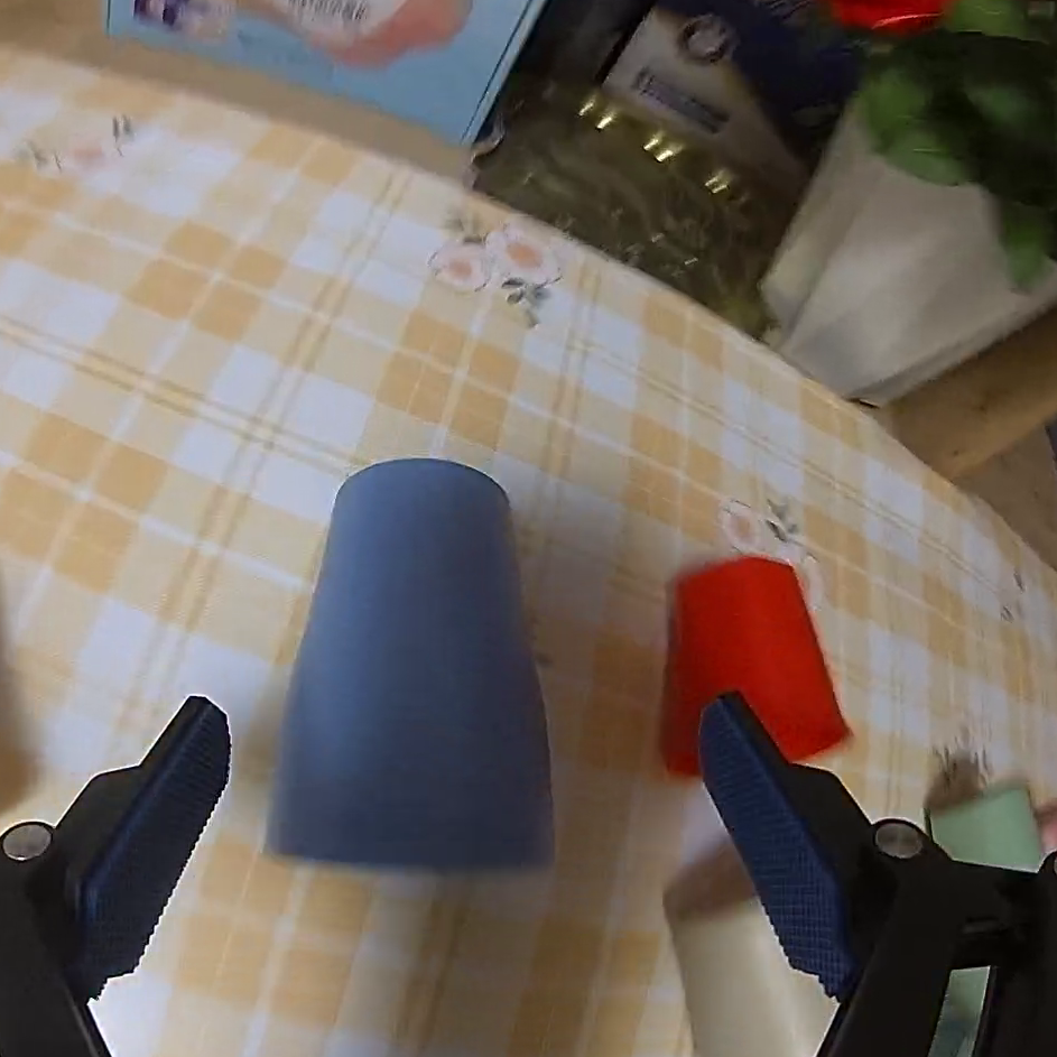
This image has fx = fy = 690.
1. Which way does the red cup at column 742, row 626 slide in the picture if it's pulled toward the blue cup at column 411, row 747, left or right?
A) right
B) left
B
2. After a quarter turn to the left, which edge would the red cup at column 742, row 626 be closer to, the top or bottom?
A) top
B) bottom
A
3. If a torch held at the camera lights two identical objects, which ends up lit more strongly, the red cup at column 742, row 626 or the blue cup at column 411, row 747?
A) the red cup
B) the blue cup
B
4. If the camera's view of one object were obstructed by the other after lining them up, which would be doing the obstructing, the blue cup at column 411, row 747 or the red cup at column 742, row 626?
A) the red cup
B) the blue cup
B
